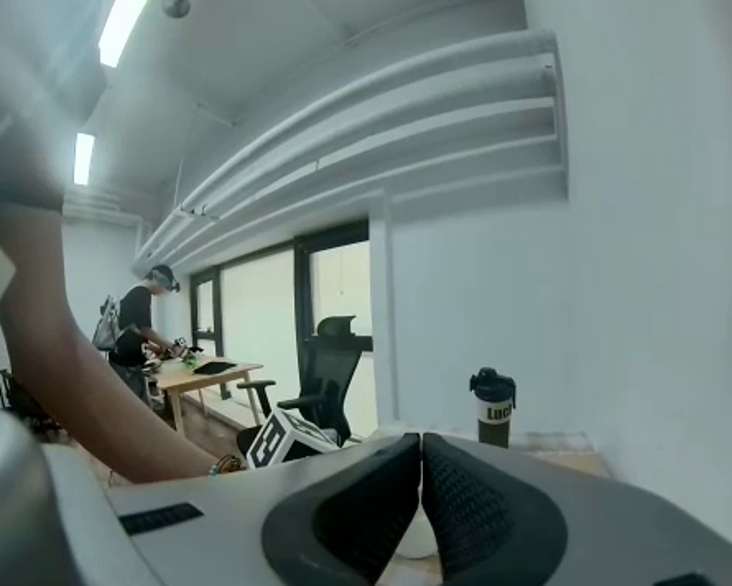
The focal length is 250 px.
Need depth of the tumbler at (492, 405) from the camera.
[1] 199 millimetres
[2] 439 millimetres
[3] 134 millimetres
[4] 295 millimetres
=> 2
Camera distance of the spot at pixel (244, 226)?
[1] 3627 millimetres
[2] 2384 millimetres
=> 2
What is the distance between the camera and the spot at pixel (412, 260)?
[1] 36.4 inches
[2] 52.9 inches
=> 2
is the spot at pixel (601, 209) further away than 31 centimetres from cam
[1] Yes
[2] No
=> 1
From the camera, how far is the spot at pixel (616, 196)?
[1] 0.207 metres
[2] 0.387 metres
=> 2
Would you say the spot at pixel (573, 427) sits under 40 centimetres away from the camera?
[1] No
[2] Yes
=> 1
